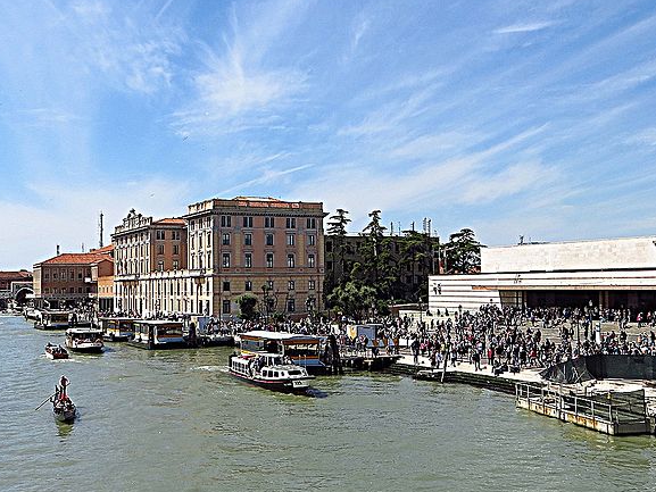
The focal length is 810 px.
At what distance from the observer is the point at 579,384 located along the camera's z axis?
41.5m

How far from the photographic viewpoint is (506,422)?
36031 millimetres

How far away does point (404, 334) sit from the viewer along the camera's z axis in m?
67.5

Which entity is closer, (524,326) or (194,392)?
(194,392)

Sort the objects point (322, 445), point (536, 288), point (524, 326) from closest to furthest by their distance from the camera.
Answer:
point (322, 445) < point (524, 326) < point (536, 288)

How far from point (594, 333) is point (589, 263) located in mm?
19691

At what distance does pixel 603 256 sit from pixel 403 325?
1891 centimetres

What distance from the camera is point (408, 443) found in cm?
3140

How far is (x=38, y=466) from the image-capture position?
29.0 m

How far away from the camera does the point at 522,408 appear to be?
3950 cm

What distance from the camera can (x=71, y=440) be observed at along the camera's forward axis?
110ft

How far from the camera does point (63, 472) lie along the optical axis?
27.9 meters

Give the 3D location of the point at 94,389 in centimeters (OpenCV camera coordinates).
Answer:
(-1443, 891, 5038)

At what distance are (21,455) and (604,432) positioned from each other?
23.2m

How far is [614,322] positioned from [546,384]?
72.6ft

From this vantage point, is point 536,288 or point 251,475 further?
point 536,288

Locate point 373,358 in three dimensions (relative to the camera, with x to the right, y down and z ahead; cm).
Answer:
(327, 805, 5749)

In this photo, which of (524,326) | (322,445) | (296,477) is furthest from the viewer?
(524,326)

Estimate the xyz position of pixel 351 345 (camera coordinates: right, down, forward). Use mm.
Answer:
(1926, 7963, 63987)

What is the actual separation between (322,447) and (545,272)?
5102cm

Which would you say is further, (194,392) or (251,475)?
(194,392)

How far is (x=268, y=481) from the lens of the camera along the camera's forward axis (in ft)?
86.2

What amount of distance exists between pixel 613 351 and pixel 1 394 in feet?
121
